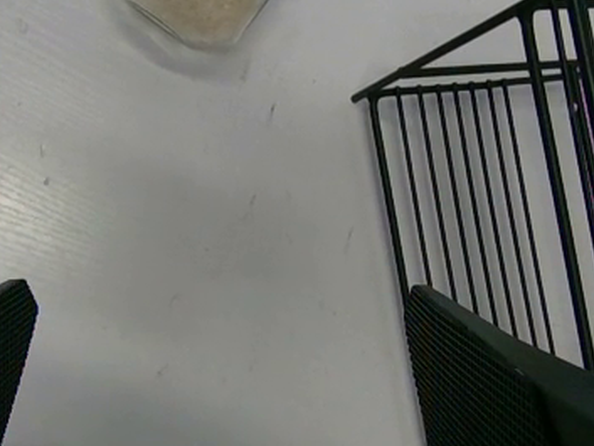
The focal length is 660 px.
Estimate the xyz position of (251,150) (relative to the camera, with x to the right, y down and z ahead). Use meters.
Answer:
(-0.026, -0.041, 0.370)

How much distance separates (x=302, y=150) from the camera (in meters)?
0.38

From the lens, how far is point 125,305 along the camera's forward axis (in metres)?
0.33

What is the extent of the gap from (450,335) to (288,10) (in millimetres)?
306

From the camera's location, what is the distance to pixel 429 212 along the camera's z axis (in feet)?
1.36

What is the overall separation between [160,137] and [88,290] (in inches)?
3.52

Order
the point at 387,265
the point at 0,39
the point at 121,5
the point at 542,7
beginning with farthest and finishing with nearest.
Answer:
the point at 387,265
the point at 121,5
the point at 0,39
the point at 542,7

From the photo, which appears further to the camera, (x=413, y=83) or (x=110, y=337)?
(x=413, y=83)

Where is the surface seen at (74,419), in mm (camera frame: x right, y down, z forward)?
(-110, 98, 319)

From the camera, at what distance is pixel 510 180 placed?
1.450 ft

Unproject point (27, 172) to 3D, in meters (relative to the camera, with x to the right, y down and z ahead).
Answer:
(-0.135, -0.025, 0.319)

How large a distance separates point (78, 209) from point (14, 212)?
3.1 centimetres

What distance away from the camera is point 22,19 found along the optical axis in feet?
1.06

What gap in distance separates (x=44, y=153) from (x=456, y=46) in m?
0.21

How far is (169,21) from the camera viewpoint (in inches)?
13.06

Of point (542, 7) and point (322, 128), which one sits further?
point (322, 128)

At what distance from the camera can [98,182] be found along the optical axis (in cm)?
33.3

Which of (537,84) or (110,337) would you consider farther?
(110,337)

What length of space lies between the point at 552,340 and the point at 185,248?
9.92 inches

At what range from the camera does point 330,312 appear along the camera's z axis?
381 millimetres

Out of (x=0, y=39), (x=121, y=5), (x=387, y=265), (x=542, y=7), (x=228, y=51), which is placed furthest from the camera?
(x=387, y=265)

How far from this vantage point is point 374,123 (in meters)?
0.40

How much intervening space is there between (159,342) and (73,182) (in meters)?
0.09
